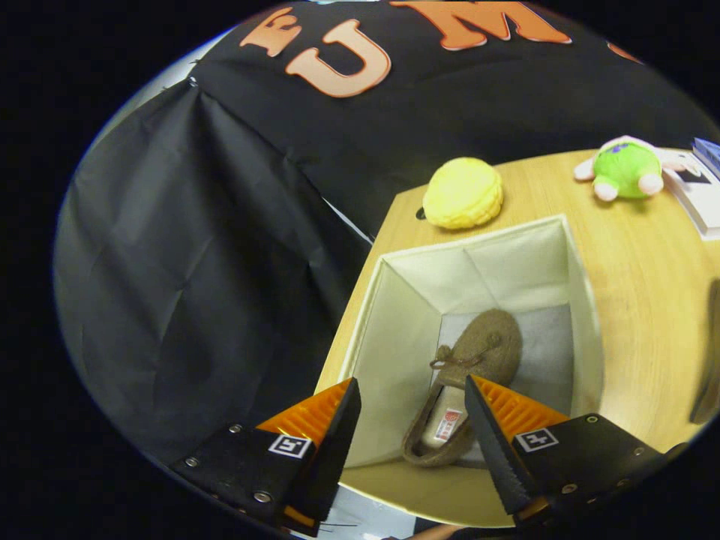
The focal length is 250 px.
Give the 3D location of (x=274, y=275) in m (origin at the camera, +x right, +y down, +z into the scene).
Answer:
(-0.293, 0.019, 0.800)

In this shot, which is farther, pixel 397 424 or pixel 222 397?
pixel 222 397

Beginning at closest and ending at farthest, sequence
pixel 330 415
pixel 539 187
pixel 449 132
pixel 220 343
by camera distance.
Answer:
pixel 330 415 < pixel 539 187 < pixel 449 132 < pixel 220 343

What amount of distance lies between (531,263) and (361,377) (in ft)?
0.657

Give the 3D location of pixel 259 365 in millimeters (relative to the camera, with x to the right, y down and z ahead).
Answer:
(-345, 346, 707)

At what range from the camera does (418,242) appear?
52.1 cm

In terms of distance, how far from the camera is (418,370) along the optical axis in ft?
0.893

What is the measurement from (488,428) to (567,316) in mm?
242

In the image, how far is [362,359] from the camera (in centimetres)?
21.1

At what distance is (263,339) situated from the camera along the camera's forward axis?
2.415 feet

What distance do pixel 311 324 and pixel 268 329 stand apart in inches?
6.75

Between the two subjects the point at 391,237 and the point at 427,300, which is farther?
the point at 391,237

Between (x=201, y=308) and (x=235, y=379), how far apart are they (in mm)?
272

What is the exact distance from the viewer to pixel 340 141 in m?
0.714

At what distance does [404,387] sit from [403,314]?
0.099 metres

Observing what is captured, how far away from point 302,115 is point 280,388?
41.34 inches

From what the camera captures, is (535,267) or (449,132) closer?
(535,267)

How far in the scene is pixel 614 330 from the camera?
0.163 m

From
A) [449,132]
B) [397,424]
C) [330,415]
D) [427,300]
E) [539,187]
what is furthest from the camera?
[449,132]

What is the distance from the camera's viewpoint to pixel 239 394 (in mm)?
638

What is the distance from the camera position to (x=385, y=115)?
0.580 meters

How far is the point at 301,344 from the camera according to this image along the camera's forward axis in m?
0.825

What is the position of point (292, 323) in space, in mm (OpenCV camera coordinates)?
(-242, 207, 817)
